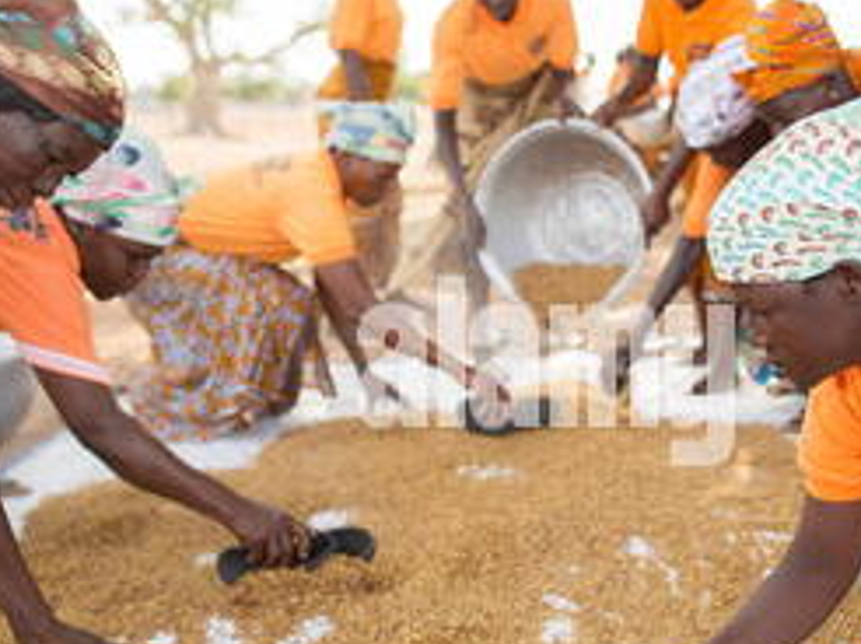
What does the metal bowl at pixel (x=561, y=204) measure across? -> 53cm
